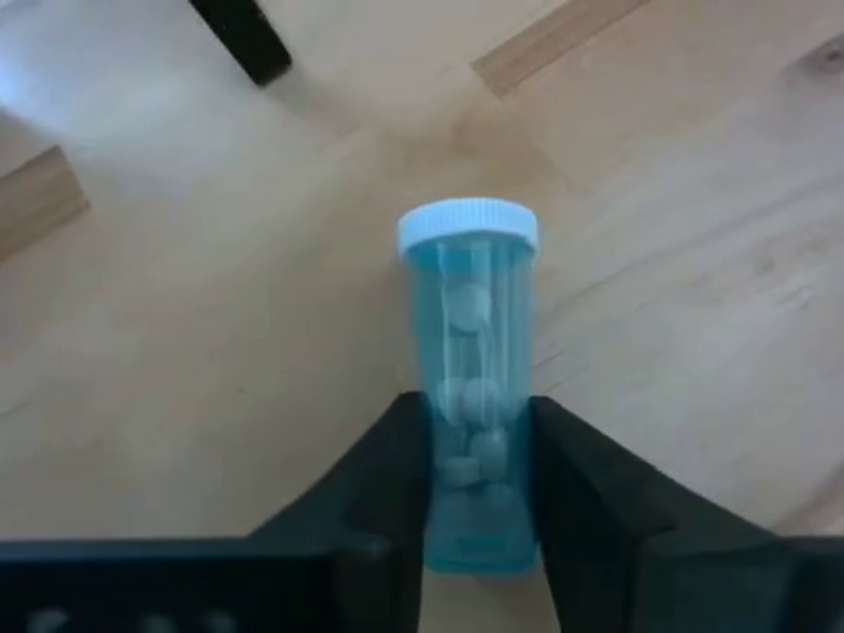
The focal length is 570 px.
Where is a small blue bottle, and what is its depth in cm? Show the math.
Position in the image: (465, 236)
Opposite edges: (467, 199), (467, 572)
Apparent size = 572 - 199 = 373 px
Real size ≈ 6.5 cm
Distance from the camera = focal length × real size / apparent size = 570 × 6.5 / 373 = 9.9 cm
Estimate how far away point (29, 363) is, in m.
0.130
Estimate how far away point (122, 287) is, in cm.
13.2
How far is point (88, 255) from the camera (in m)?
0.135
